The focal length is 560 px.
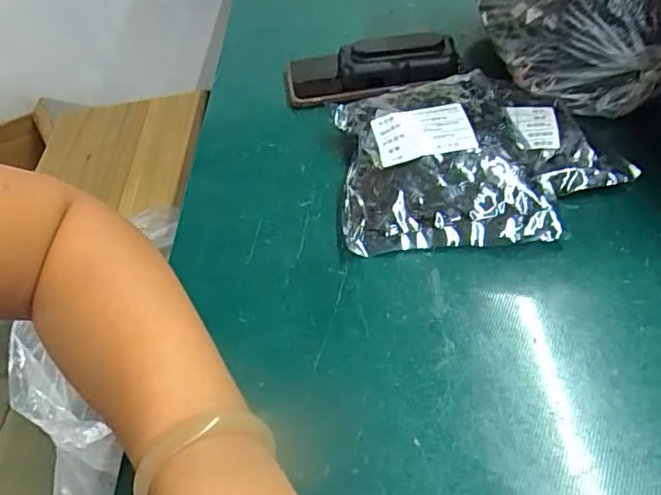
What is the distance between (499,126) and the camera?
413 millimetres

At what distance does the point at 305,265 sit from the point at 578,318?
17.1cm

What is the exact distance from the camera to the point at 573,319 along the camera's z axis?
0.328 meters

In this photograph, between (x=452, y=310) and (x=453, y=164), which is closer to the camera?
(x=452, y=310)

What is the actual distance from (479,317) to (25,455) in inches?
46.92

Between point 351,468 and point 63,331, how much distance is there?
0.158 metres

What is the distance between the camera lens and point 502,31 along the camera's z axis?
49.2 cm

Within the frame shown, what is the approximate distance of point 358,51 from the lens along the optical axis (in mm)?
505

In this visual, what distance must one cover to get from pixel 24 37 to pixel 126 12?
28.7 cm

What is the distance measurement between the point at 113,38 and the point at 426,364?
1.403 metres

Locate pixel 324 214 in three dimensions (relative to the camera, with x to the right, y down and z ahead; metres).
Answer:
(-0.005, -0.024, 0.409)

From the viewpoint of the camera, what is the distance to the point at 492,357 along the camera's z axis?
1.044 feet

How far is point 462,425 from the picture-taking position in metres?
0.291

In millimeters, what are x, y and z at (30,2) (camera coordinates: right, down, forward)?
(-723, -590, 1355)

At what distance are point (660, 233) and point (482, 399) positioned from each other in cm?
17.5

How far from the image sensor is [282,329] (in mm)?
342

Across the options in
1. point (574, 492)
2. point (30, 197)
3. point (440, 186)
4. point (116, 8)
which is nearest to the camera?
point (574, 492)

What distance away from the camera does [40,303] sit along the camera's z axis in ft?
0.928

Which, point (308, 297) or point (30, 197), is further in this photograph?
point (308, 297)

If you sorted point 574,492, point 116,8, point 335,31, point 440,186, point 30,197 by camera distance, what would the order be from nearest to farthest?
point 574,492, point 30,197, point 440,186, point 335,31, point 116,8

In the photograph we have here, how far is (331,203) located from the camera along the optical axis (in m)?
0.415

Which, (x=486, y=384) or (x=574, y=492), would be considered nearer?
(x=574, y=492)

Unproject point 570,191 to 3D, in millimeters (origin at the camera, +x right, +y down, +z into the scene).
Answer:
(169, -40, 397)
